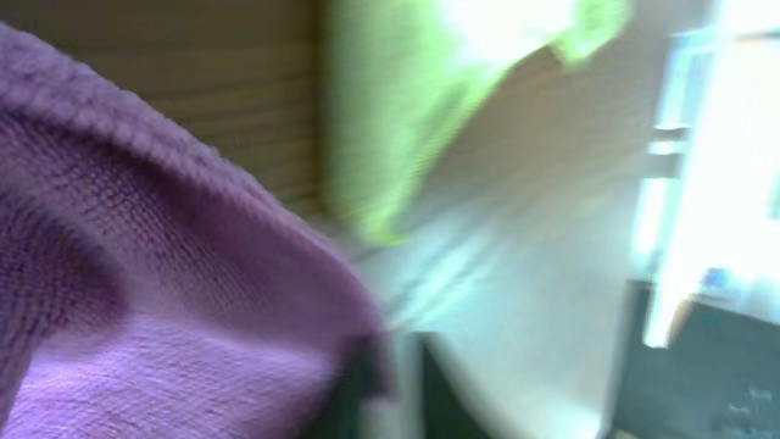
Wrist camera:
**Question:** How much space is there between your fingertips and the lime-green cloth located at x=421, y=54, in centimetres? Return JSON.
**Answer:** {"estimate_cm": 10.9}

